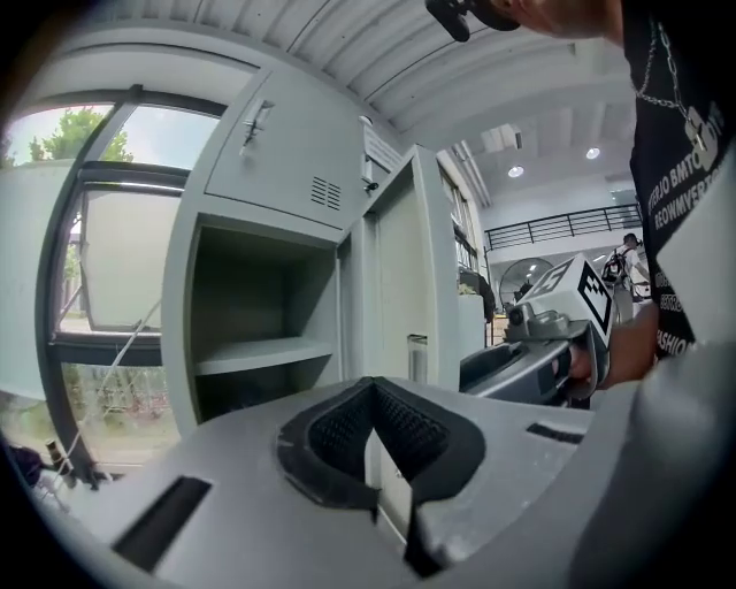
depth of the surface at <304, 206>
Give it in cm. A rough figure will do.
29 centimetres
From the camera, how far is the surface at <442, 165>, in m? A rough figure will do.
3.82 metres
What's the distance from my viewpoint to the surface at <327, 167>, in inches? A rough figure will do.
13 inches
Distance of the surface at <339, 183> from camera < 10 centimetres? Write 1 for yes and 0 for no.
0
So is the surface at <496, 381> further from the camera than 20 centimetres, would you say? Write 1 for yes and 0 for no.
0
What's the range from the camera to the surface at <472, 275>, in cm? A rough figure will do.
213 centimetres
